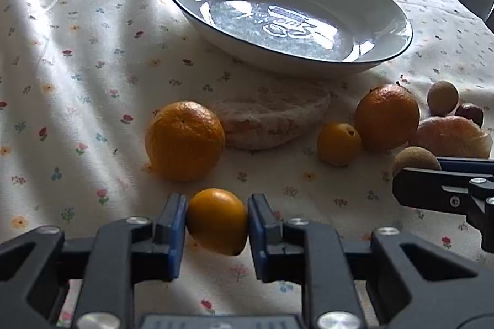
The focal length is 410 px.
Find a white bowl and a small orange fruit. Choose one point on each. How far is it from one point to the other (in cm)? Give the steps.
White bowl: at (286, 12), depth ≈ 35.4 cm
Small orange fruit: at (185, 137), depth ≈ 18.9 cm
Difference across the image ≈ 12.3 cm
Depth difference = 35.4 - 18.9 = 16.5 cm
Distance = √(difference across the image² + depth difference²) = √(12.3² + 16.5²) = 20.6 cm
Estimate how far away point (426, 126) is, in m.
0.239
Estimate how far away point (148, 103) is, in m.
0.246
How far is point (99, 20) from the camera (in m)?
0.306
